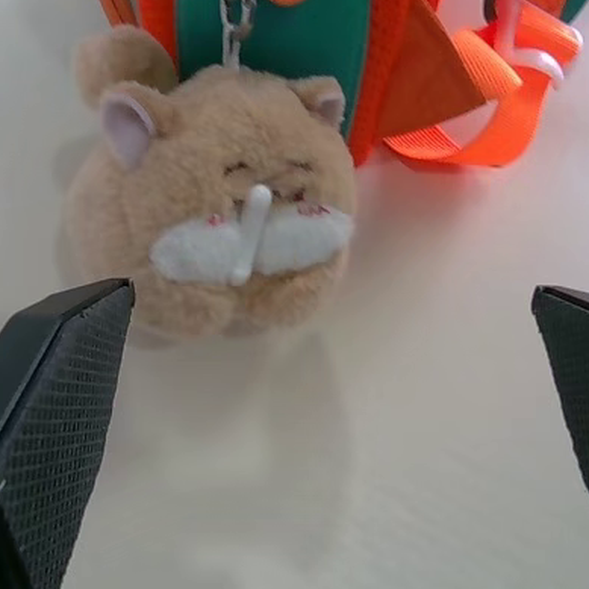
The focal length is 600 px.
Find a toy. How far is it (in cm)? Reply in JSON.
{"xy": [214, 194], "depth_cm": 15.1}
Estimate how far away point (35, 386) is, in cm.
6.7
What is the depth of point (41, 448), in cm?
6.7
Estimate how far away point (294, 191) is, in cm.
16.1
